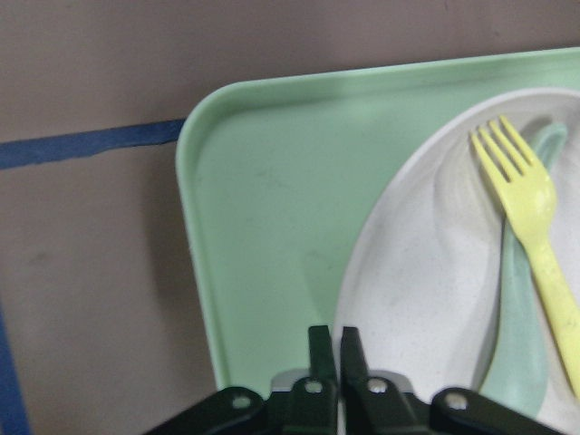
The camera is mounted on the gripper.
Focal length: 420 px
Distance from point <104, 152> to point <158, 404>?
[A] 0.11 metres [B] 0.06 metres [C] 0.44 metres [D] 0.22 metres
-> [A]
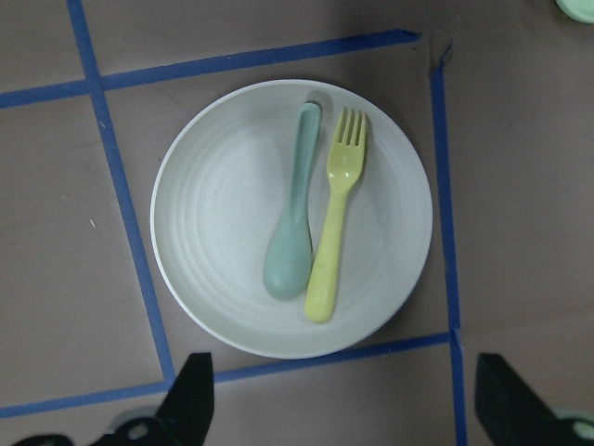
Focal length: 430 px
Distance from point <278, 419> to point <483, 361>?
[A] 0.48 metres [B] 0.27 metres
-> [B]
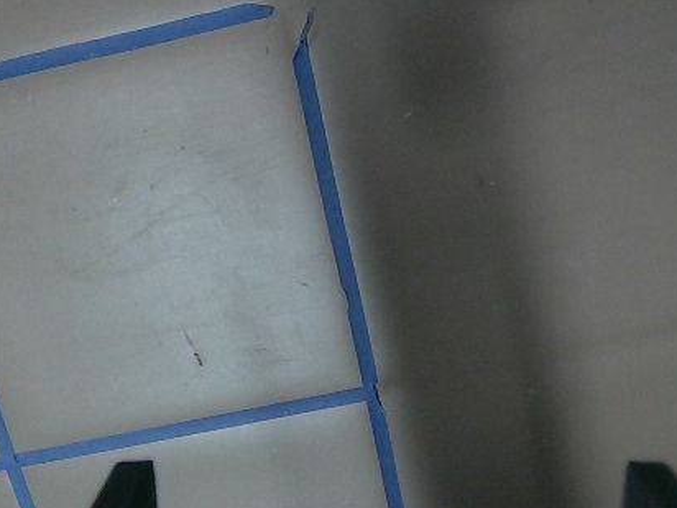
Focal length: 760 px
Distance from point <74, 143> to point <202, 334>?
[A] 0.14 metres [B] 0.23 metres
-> [A]
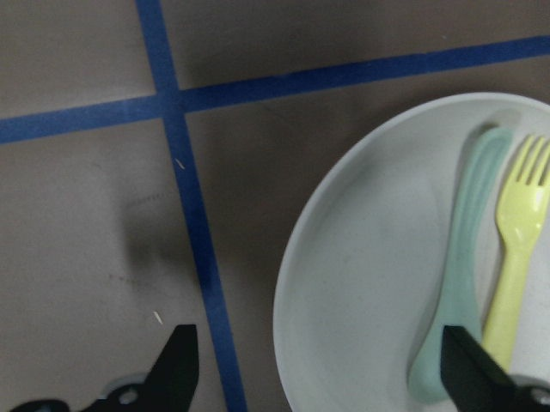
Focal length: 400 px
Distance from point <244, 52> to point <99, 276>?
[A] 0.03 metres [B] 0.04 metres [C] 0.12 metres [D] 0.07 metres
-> [C]
